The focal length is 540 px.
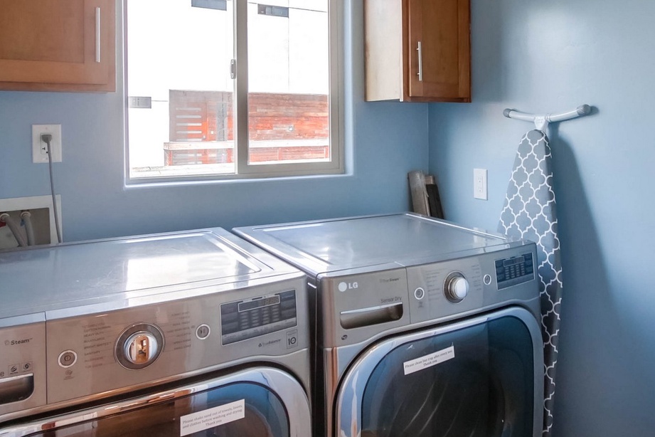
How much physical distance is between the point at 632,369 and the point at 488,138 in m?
1.01

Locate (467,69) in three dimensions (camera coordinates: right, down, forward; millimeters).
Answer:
(614, -651, 2242)

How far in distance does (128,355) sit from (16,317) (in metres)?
0.22

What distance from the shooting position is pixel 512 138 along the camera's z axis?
81.9 inches

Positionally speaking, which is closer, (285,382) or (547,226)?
(285,382)

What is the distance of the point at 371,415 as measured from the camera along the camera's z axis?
4.74ft

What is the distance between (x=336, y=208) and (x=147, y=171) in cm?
78

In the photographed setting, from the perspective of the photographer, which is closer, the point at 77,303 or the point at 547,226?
the point at 77,303

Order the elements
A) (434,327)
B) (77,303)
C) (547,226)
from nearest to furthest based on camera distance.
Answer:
1. (77,303)
2. (434,327)
3. (547,226)

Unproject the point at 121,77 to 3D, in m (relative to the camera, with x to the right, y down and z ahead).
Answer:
(-0.73, -0.52, 2.01)

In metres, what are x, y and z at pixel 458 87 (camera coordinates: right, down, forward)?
(0.57, -0.57, 2.23)

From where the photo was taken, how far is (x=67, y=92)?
1.77 metres

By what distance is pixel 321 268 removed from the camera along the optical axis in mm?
1490

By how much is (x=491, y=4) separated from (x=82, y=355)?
1887mm

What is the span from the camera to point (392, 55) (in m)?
2.16

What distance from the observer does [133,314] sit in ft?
4.00

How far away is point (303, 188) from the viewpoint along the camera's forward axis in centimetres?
233

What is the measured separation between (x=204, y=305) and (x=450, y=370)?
718 millimetres

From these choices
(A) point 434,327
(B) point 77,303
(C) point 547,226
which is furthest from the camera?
(C) point 547,226

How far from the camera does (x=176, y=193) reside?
2.10 m

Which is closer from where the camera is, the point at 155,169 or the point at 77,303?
the point at 77,303

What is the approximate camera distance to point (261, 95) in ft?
7.57

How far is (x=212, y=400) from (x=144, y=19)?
4.80ft
